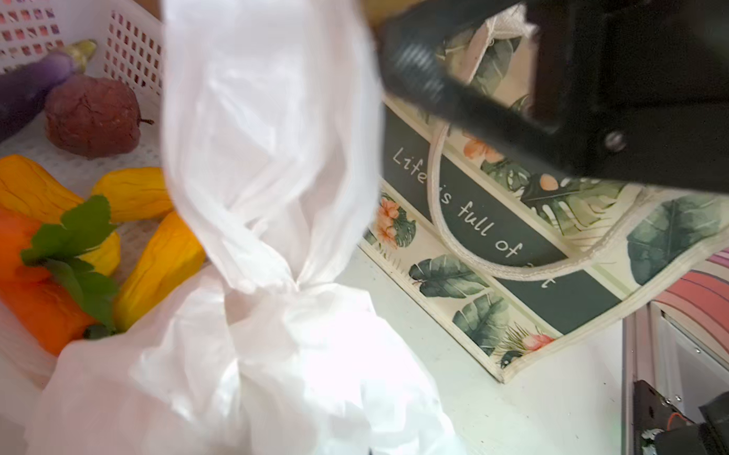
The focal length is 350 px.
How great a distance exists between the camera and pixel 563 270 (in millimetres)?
314

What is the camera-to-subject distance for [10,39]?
312mm

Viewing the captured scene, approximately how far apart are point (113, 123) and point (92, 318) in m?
0.178

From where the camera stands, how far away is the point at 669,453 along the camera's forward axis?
1.290ft

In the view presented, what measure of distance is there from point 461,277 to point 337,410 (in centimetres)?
31.3

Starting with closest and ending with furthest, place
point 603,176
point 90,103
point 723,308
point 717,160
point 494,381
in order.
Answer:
1. point 717,160
2. point 603,176
3. point 90,103
4. point 494,381
5. point 723,308

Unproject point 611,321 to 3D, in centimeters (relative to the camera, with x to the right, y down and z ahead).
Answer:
(21.6, 7.8, 32.6)

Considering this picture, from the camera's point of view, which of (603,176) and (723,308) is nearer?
(603,176)

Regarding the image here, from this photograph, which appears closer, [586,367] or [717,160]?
[717,160]

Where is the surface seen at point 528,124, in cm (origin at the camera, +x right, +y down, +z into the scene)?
(4.7, -2.8, 10.8)

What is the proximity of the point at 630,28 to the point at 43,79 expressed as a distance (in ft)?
1.430

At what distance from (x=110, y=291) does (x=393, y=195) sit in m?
0.267

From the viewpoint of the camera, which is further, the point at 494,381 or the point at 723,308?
the point at 723,308

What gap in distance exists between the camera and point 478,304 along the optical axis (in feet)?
1.270

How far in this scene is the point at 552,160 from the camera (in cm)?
11.5

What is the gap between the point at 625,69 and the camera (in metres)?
0.112

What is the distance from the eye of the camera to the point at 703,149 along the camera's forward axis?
0.096 meters

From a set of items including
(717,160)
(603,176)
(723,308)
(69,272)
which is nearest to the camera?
(717,160)

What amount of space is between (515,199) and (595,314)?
0.120 m

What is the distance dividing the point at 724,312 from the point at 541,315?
48.7cm

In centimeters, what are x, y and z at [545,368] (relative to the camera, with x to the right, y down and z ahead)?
(21.9, 16.3, 44.7)

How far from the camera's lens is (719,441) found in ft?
1.176

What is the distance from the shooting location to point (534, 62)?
0.118 metres
